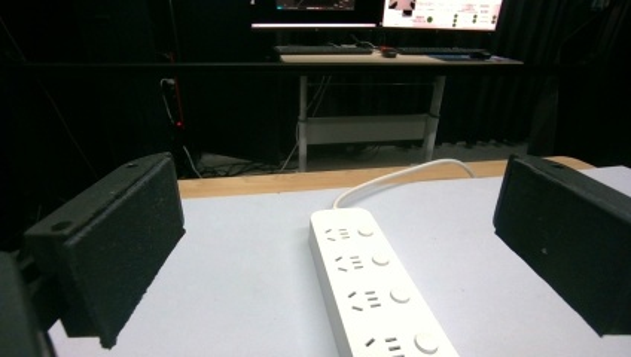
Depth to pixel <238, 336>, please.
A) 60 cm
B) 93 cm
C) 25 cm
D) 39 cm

C)

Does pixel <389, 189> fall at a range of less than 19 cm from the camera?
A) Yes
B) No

B)

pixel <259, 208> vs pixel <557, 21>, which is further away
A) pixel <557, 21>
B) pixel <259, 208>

A)

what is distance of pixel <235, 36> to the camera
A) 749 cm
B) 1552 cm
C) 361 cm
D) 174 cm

D)

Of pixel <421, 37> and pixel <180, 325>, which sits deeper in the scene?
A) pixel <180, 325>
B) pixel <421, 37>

B)

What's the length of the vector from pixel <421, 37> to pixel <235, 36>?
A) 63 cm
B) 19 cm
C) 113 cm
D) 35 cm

C)

